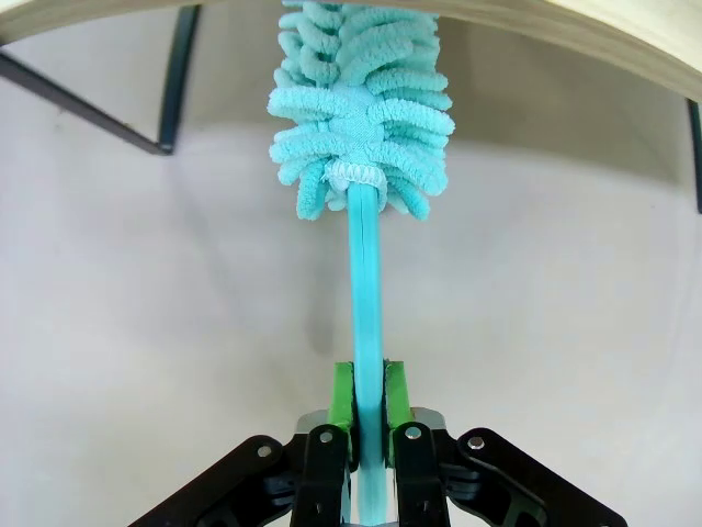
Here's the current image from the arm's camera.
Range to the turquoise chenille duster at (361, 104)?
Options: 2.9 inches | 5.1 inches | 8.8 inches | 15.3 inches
5.1 inches
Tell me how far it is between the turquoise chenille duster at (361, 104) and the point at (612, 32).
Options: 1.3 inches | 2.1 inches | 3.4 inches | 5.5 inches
3.4 inches
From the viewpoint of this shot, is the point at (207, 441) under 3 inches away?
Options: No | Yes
No
